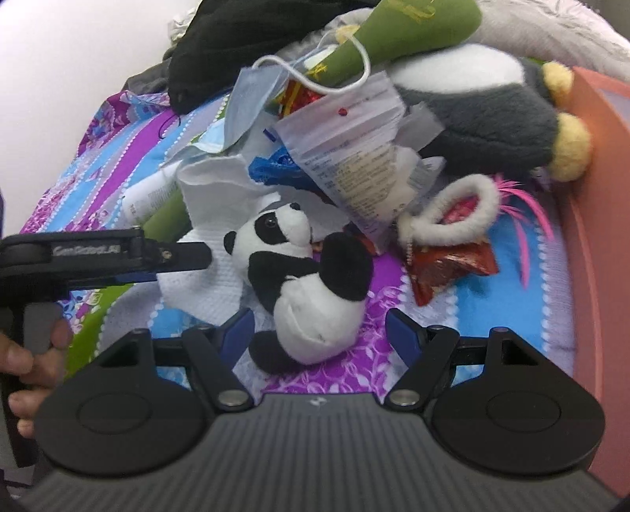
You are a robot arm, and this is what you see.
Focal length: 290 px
The distance from the camera to the point at x=381, y=374 comes out to 17 cm.
Checking the point at x=251, y=474 against the point at x=441, y=210, the farther from the camera turns out to be the point at x=441, y=210.
From the viewpoint of this photo, the point at x=265, y=203 is 20 cm away.
The distance between the lens and the point at x=125, y=101 is 54 cm.
The point at x=281, y=101 appears at a camera distance of 21 cm.
The estimated depth of the point at x=357, y=206 from the camera is 19 cm.
The direct distance between the point at x=265, y=203 and the point at x=281, y=101 works out to 9 cm.
